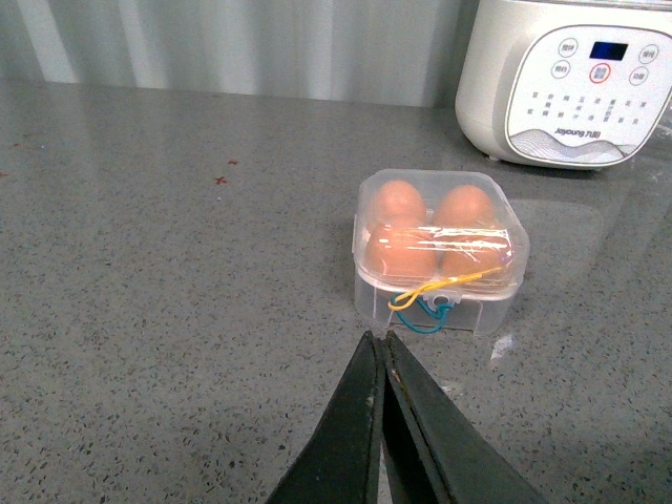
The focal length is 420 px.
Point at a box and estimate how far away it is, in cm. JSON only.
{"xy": [442, 233], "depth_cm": 23.3}
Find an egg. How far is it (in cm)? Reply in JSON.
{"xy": [400, 256], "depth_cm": 23.2}
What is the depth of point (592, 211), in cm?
40.9
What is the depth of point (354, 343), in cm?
24.2
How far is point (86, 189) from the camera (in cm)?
38.6
